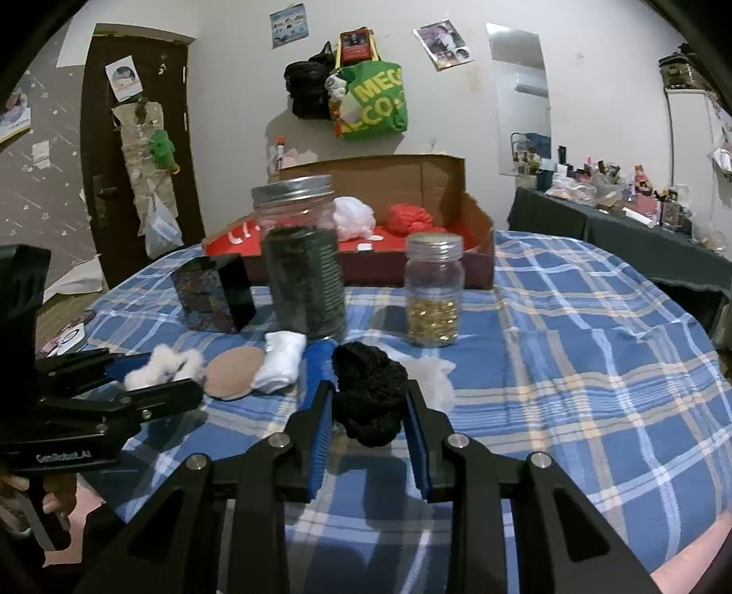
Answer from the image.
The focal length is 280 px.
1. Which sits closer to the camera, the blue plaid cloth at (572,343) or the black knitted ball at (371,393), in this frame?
The black knitted ball.
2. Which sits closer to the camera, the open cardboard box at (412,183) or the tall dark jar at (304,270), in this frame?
The tall dark jar.
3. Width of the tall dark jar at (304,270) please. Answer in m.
Approximately 0.052 m.
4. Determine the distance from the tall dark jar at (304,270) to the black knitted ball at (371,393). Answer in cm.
Approximately 10.7 cm.
